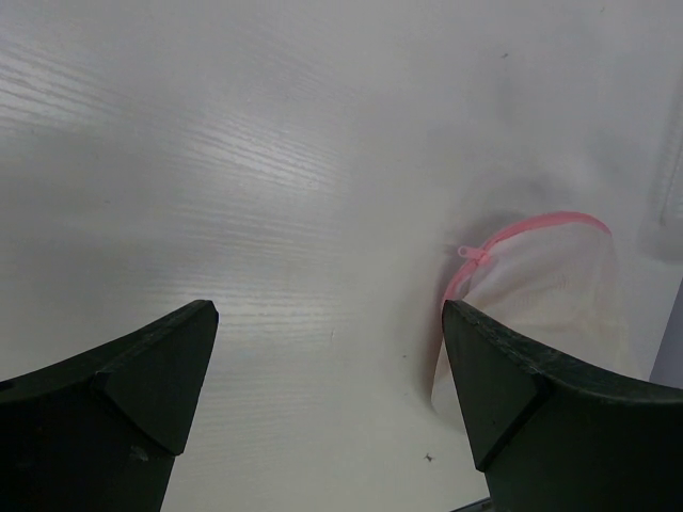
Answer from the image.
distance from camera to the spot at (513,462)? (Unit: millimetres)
Estimated at 89 millimetres.
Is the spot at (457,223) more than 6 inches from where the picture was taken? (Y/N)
Y.
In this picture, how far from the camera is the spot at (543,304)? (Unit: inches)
Maybe 12.4 inches.
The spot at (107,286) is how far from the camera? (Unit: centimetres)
Looks like 19.4 centimetres.
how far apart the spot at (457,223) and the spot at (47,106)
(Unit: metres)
Roughly 0.261 metres in a straight line.
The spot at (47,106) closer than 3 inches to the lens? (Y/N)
N.
